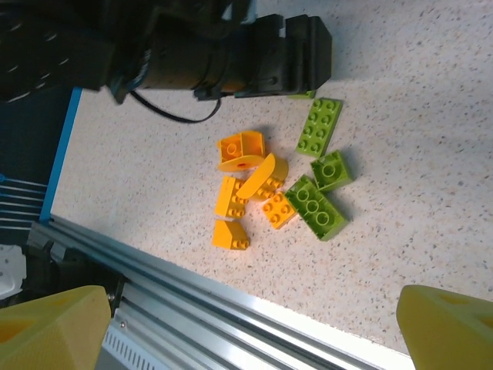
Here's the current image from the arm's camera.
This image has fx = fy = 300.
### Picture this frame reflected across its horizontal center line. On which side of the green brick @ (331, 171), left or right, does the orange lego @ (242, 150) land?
left

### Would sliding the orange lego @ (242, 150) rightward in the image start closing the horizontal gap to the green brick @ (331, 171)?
yes

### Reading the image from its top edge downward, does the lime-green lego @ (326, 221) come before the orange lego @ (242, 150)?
no

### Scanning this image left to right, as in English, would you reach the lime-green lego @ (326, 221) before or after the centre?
after

